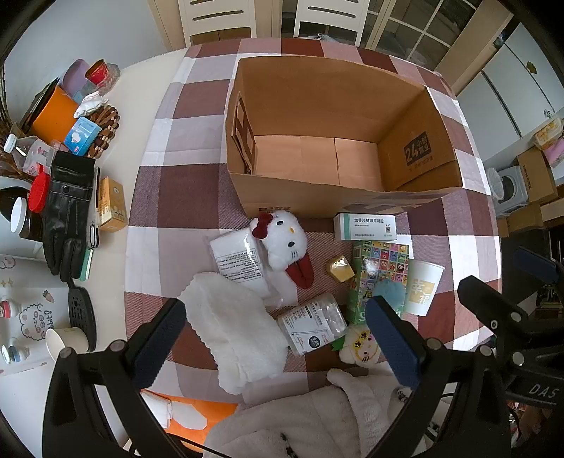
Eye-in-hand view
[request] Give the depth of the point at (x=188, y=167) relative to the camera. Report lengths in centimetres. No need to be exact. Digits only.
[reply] 33
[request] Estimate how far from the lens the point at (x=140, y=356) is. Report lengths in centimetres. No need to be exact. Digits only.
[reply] 6
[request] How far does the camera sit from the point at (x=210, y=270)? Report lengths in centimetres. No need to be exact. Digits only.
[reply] 31
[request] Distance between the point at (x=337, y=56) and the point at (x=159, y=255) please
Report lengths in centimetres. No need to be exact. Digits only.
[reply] 54
